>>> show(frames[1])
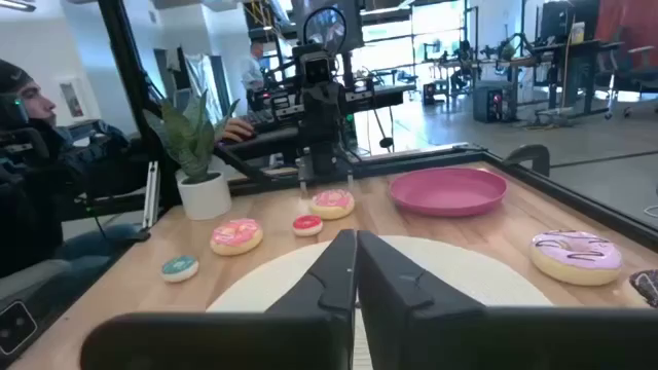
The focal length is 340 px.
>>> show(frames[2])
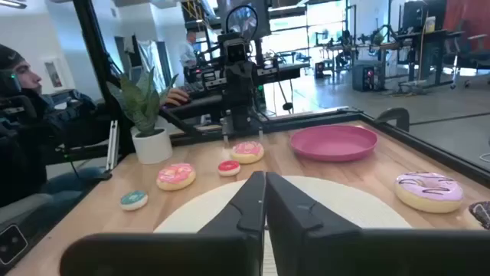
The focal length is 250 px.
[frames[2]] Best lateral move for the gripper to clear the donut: left.
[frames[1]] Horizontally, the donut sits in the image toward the right.
